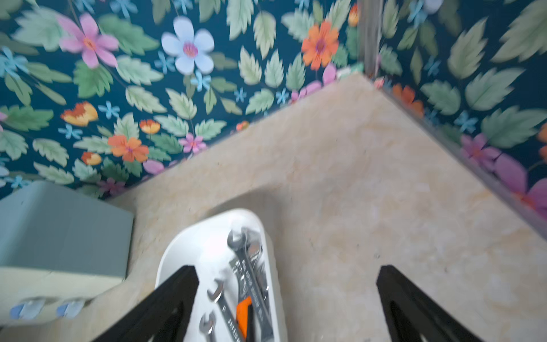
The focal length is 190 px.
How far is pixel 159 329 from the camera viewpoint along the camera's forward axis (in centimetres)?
6.5

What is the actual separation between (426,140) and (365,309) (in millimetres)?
334

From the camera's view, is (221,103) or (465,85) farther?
(221,103)

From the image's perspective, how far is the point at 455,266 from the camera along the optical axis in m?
0.23

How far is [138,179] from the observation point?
51.8 cm

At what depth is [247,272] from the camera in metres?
0.28

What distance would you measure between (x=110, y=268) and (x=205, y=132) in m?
0.31

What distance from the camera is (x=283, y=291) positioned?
0.27 meters

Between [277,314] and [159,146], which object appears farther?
[159,146]

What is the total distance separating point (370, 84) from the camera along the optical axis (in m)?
0.42

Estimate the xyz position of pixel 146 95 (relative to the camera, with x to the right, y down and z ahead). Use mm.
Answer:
(-261, -138, 385)

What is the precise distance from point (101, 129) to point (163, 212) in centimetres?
20.9

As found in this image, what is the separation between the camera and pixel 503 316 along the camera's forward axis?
19.5 cm

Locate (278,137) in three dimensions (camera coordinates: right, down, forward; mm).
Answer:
(6, -65, 425)

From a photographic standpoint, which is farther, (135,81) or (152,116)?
(152,116)

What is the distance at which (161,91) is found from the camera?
1.270ft

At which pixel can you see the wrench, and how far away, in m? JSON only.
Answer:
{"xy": [247, 267], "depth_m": 0.288}

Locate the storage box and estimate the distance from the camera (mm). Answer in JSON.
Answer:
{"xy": [189, 245], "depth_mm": 303}

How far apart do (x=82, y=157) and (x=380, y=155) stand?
631 mm
